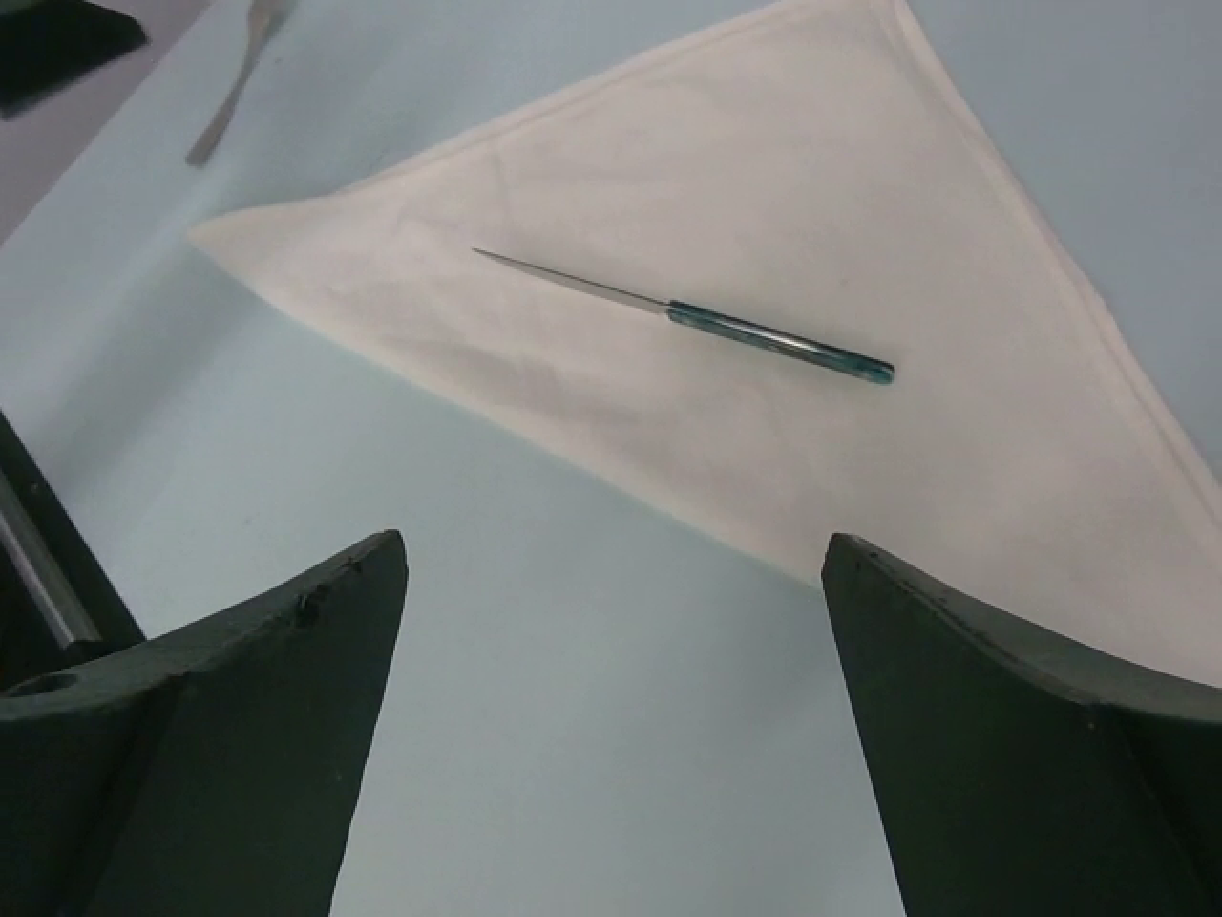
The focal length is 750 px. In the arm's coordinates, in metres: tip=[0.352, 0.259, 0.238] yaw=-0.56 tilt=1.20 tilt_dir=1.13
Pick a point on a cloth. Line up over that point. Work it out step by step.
Cloth: at (787, 170)
Going straight down, the gripper lands at: (751, 630)
Offset right in the picture ≈ 0.034 m
Offset up in the picture ≈ 0.240 m
Picture right, in the arm's axes = (cos(yaw), sin(yaw)) = (cos(-0.56), sin(-0.56)) = (0.847, -0.531)
Picture up, in the arm's axes = (-sin(yaw), cos(yaw)) = (0.531, 0.847)
Move = offset right * picture right + offset up * picture up = 0.034 * (0.847, -0.531) + 0.240 * (0.531, 0.847) = (0.156, 0.185) m
Target = tip + move = (0.352, 0.259) + (0.156, 0.185) = (0.508, 0.444) m
Length of the move = sqrt(0.156^2 + 0.185^2) = 0.242 m
Lined up already (within 0.02 m)? 0.242 >= 0.02, so no
